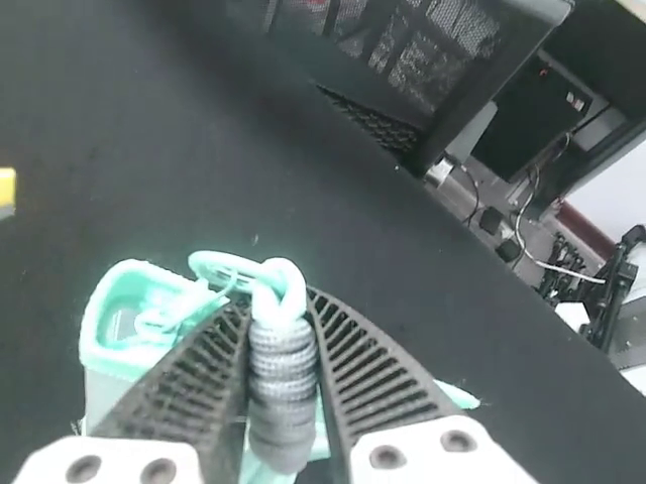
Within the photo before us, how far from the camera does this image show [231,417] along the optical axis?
3.72 inches

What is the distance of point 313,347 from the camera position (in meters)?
0.114

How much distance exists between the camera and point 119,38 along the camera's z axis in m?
0.448

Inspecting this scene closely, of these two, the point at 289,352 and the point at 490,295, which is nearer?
the point at 289,352

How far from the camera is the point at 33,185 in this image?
1.127 ft

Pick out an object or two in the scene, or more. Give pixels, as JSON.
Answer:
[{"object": "mint pouch", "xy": [114, 348]}]

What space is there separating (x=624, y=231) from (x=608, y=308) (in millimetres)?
451

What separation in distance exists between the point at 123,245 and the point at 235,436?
27.9cm

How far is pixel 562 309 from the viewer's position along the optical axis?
1310mm

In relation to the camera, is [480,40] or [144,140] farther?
[480,40]

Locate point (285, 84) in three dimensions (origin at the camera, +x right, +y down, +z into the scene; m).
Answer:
(-0.036, -0.165, 0.493)

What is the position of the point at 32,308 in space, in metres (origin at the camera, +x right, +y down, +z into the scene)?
(-0.188, 0.047, 0.301)

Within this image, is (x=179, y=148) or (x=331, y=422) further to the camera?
(x=179, y=148)

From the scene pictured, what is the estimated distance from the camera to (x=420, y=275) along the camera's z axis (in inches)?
16.76

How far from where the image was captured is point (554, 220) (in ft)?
5.354

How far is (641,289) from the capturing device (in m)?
1.337

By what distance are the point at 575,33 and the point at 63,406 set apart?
1.561 metres

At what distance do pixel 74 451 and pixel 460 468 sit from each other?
6.2 cm
